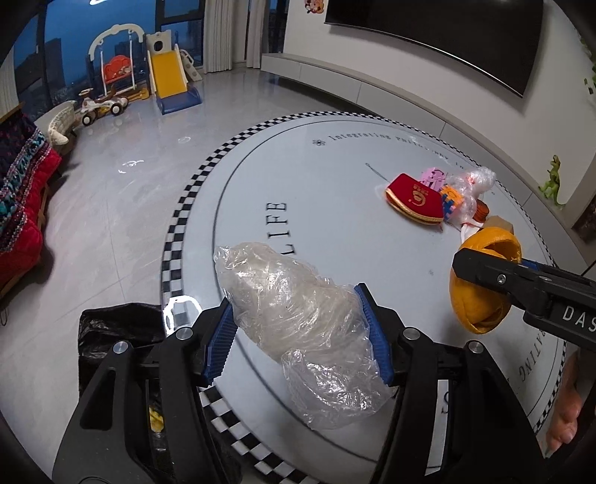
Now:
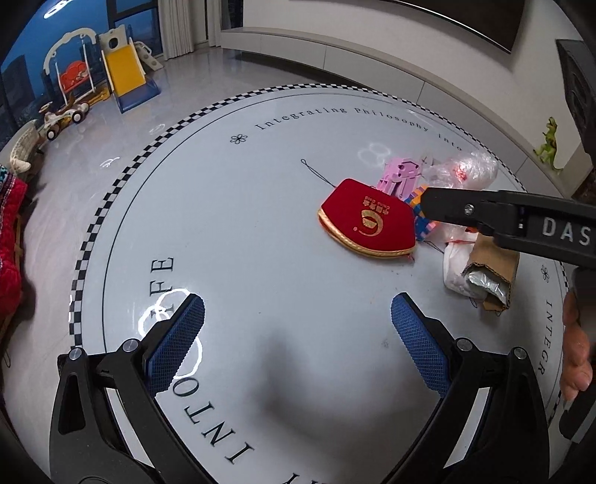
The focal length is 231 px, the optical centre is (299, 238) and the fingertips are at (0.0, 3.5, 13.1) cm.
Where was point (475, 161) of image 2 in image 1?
[480, 172]
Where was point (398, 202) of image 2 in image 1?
[433, 191]
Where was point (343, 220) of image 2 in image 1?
[402, 195]
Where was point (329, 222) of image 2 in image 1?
[393, 195]
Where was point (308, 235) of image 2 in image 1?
[375, 205]
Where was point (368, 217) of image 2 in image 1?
[417, 195]
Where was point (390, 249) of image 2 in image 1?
[430, 216]
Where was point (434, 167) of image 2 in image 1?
[453, 176]
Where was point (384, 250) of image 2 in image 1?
[426, 215]
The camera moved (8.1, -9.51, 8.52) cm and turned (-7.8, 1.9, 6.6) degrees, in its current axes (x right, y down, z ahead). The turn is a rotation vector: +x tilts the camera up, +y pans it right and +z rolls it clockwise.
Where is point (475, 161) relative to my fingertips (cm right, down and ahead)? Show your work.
Match in image 1: (480, 172)
Lens distortion: too large to triangulate
Estimated depth ~ 18.4 cm
Right of the camera ~ 18.9 cm
Down from the camera ~ -8.3 cm
Offset = (right, down, depth) - fingertips = (18.9, -8.3, 18.4) - (0.0, 3.5, 13.1) = (18.9, -11.8, 5.3) cm
Between the fingers? no
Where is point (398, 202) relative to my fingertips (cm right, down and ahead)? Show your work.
Match in image 1: (433, 191)
Lens distortion: too large to triangulate
Estimated depth ~ 19.1 cm
Right of the camera ~ 8.9 cm
Down from the camera ~ -3.2 cm
Offset = (right, down, depth) - fingertips = (8.9, -3.2, 19.1) - (0.0, 3.5, 13.1) = (8.9, -6.7, 6.0) cm
Between the fingers? no
